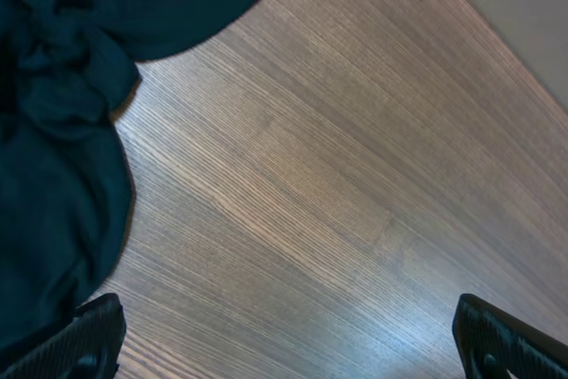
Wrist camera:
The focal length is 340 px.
If I wanted my jaws lined up with the dark cloth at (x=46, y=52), how far would I slide sideways? Give it in centimetres. Positive means right.
Answer:
-18
what is distance of the dark cloth to the camera
Give it in centimetres.
Answer:
24
